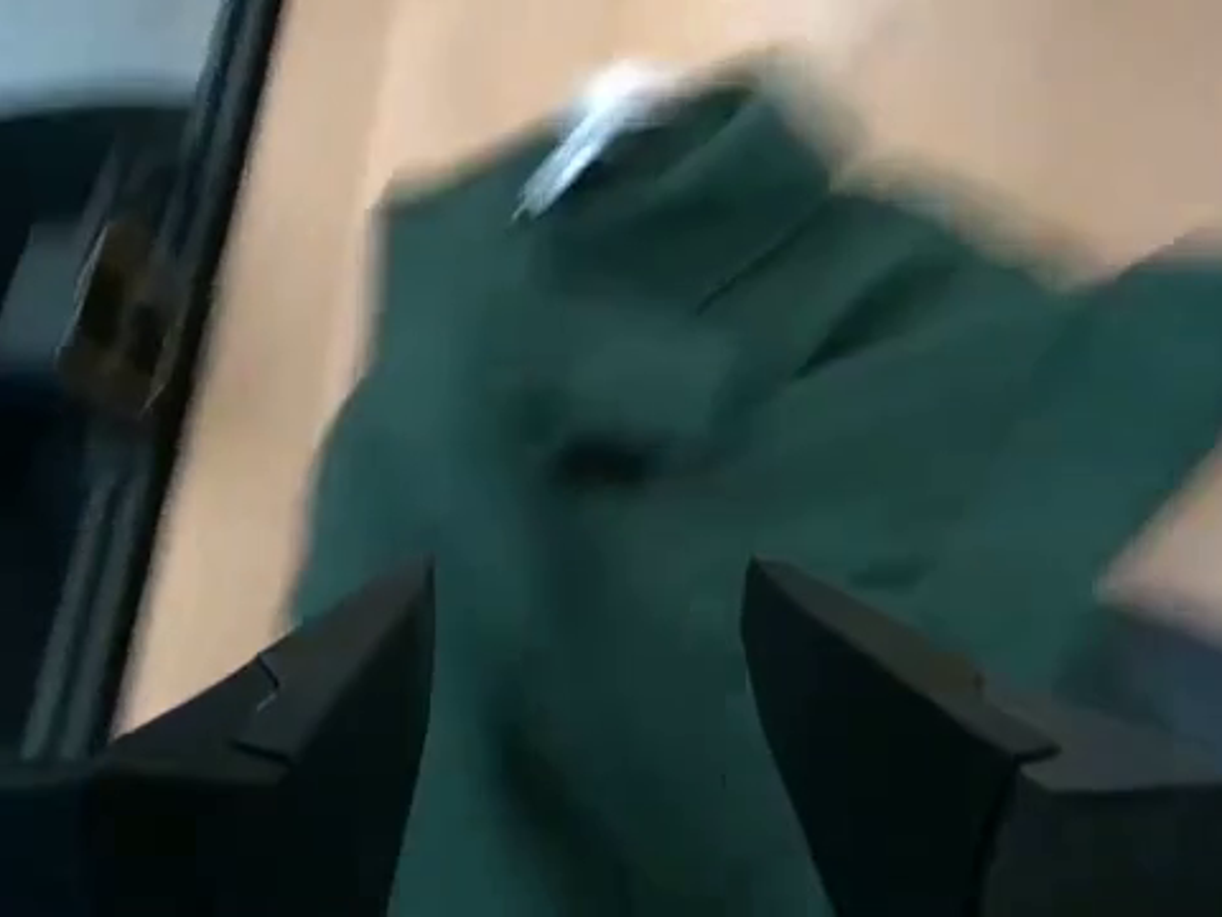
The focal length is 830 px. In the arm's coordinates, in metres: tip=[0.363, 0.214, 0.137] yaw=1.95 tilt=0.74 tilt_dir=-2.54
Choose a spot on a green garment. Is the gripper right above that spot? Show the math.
Green garment: at (574, 459)
Going straight down, the gripper lands at: (647, 685)
Error right in the image ≈ -0.018 m
Error up in the image ≈ 0.065 m
Image right, in the arm's axes = (cos(yaw), sin(yaw)) = (cos(1.95), sin(1.95)) = (-0.370, 0.929)
Image up, in the arm's axes = (-sin(yaw), cos(yaw)) = (-0.929, -0.370)
Move = error right * image right + error up * image up = -0.018 * (-0.370, 0.929) + 0.065 * (-0.929, -0.370) = (-0.054, -0.041) m
New position = tip + move = (0.363, 0.214) + (-0.054, -0.041) = (0.309, 0.173) m
Distance to move = sqrt((-0.054)^2 + (-0.041)^2) = 0.068 m
Lined up (within 0.02 m)? 0.068 >= 0.02, so no
